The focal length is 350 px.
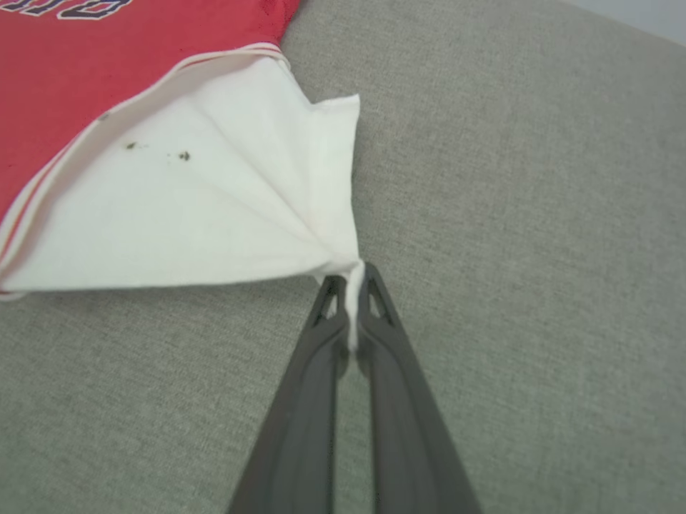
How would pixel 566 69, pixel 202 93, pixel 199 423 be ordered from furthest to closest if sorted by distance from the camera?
pixel 566 69, pixel 202 93, pixel 199 423

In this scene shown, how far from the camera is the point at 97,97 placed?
168 mm

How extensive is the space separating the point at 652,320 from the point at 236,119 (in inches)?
8.55

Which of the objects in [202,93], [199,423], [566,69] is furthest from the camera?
[566,69]

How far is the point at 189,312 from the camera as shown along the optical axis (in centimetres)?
14.3

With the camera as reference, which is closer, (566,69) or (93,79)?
(93,79)

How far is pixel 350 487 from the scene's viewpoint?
0.12 meters

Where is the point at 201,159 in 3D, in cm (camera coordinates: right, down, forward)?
(-6.2, -4.3, 15.3)

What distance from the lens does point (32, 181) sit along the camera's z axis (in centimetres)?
14.4

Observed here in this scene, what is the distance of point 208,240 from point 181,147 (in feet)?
0.16

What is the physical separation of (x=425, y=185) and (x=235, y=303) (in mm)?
105

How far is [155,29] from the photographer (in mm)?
188

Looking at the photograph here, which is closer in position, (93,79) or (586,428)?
(586,428)

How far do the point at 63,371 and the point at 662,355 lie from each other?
0.26 metres

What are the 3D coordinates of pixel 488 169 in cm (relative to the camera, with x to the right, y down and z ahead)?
(7.5, -4.5, 17.9)

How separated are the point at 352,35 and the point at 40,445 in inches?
9.87

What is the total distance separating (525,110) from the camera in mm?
197

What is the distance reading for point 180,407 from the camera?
0.13m

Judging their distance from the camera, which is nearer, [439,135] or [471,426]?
[471,426]

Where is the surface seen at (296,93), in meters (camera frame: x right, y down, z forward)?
(-0.023, -0.081, 0.172)

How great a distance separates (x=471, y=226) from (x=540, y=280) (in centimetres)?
4.0

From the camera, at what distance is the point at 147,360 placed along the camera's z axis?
13.7cm

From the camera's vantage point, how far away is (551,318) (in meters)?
0.15
